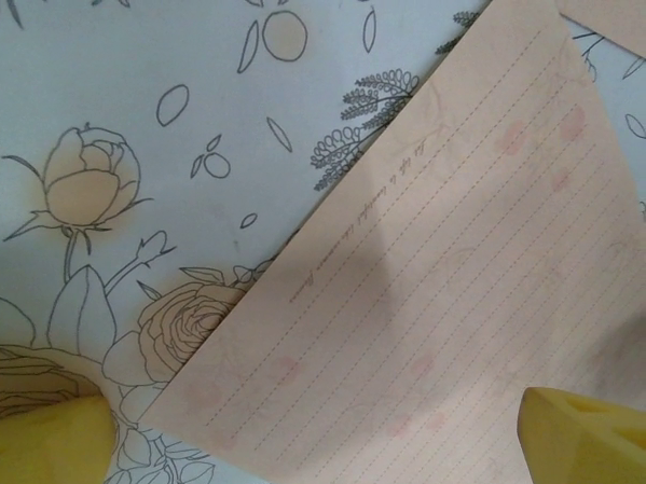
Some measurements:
If you stood opposite the camera facing the lens, which side is the pale bluish table cover located at 118,97 on, left or right? -> Right
Suppose a robot must pull the thin peach-orange paper letter located at 441,302, not push it, so it lines up with the image centre. Which side of the thin peach-orange paper letter located at 441,302 should the gripper hold, left or right? -> Left
